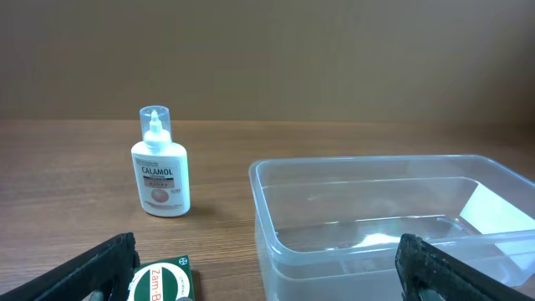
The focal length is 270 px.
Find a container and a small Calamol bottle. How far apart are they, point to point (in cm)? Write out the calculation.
Container: at (340, 205), depth ≈ 34.8 cm
Small Calamol bottle: at (159, 155), depth ≈ 29.4 cm
Gap in the image plane ≈ 22.1 cm
Depth gap = 34.8 − 29.4 = 5.4 cm
Distance = √(gap in the image plane² + depth gap²) = √(22.1² + 5.4²) = 22.8 cm
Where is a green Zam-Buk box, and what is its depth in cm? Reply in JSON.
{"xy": [162, 283], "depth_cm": 23.6}
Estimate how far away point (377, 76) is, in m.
0.638
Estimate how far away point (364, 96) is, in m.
0.659
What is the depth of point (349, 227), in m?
0.357
